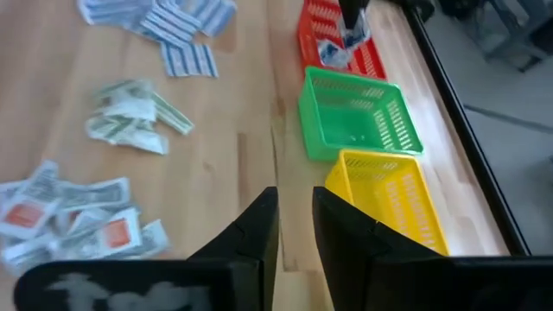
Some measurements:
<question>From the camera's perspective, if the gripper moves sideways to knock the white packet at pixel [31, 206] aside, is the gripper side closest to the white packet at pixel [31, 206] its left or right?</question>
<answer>Left</answer>
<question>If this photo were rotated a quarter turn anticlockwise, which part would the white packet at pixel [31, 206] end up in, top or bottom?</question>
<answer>Bottom</answer>
